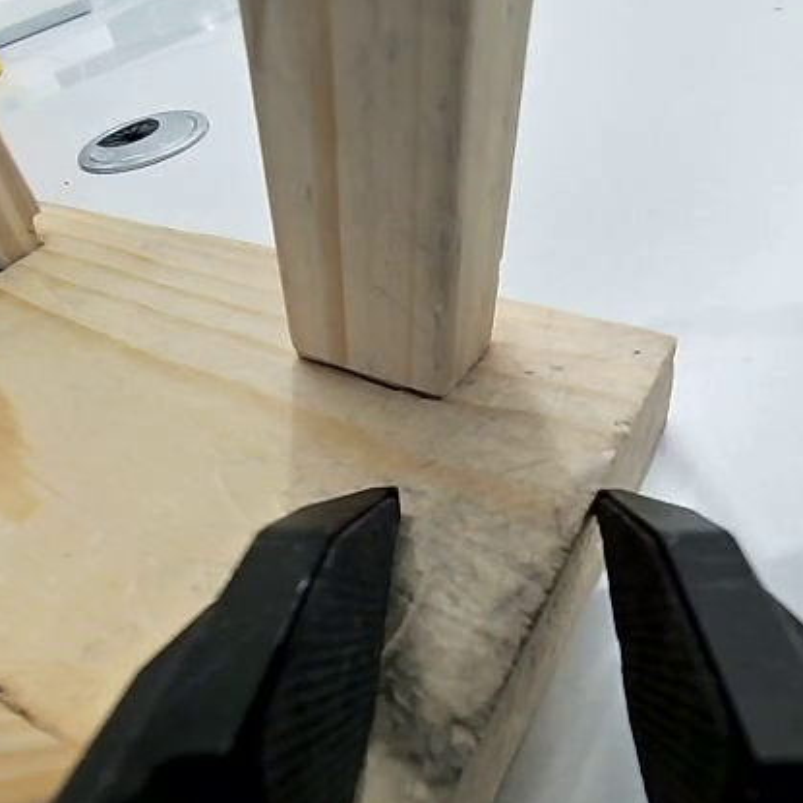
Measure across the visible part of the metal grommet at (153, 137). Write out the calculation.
Actual size ≈ 6.3 cm
Edge pixels: (77, 163), (208, 120)
Size in pixels = √((208 − 77)² + (163 − 120)²) = 138 px
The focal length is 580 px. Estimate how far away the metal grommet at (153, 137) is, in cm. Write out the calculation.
Depth = focal length × actual size ÷ size in pixels = 580 × 6.3 ÷ 138 = 26.5 cm
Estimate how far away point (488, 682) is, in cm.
8.3
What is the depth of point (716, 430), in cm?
13.8
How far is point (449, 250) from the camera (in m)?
0.101
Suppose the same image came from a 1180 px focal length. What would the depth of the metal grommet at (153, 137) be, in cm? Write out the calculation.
Depth = focal length × actual size ÷ size in pixels = 1180 × 6.3 ÷ 138 = 53.9 cm
